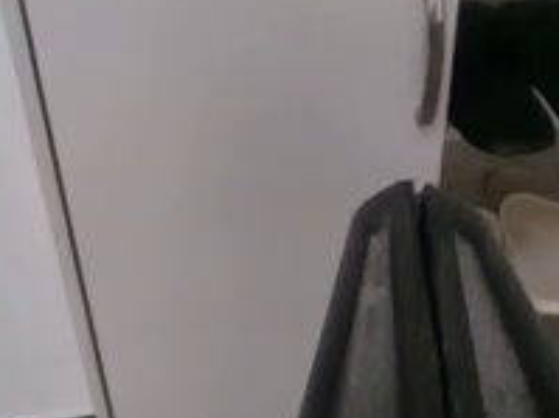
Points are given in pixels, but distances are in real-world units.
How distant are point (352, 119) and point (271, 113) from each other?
1.83 inches

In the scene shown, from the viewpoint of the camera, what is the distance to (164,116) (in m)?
0.480

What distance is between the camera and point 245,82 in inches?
18.88

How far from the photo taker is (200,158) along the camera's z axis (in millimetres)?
500

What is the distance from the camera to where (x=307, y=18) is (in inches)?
18.32

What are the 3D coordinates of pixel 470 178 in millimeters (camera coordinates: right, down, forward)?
(176, -28, 838)

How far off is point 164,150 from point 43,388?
511 millimetres

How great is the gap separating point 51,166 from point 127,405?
0.639ft

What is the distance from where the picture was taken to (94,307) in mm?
544

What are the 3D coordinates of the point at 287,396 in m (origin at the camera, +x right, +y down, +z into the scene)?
(0.007, 0.131, 0.636)

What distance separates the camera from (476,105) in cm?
60.8

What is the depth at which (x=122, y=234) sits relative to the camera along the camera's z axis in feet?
1.701

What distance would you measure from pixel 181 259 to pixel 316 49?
14.8 cm

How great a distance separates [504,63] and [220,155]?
251mm

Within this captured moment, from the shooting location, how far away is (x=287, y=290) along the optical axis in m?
0.573

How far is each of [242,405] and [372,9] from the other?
0.295 m

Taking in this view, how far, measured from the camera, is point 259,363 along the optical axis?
609 millimetres

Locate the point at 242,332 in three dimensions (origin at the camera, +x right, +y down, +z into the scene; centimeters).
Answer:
(-2.2, 7.9, 58.7)
